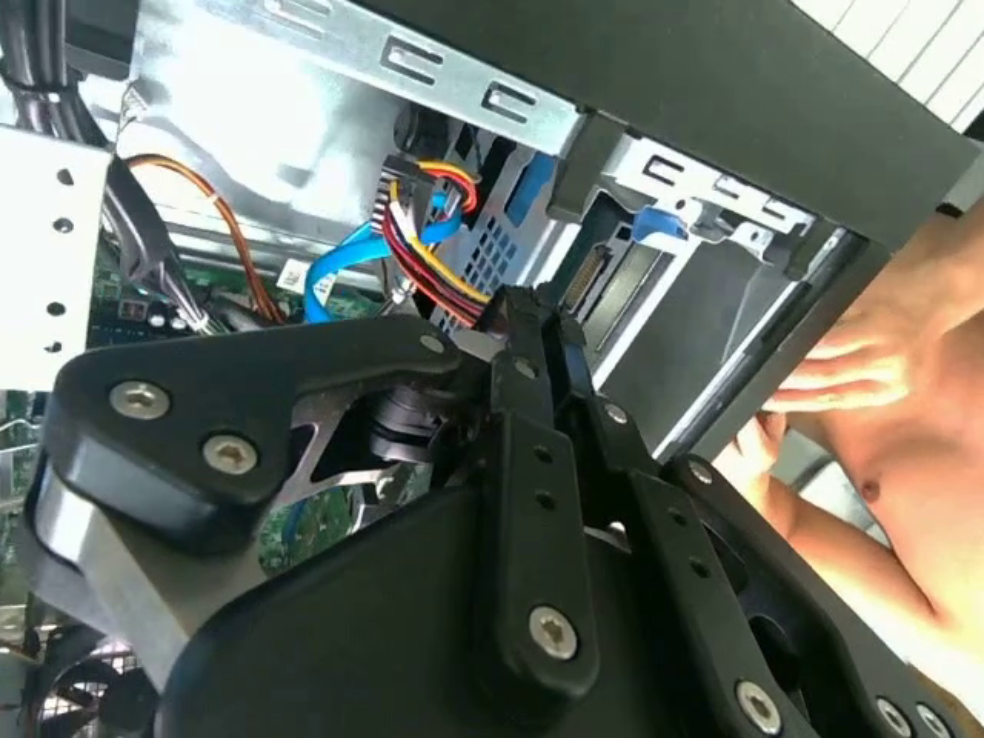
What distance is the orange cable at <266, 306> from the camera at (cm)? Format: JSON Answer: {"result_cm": 26.3}
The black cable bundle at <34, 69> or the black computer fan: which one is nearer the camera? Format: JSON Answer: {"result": "black cable bundle"}
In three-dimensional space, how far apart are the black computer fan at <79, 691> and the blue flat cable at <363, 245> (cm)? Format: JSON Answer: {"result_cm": 31.3}
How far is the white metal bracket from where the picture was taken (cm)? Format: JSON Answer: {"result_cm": 11.2}
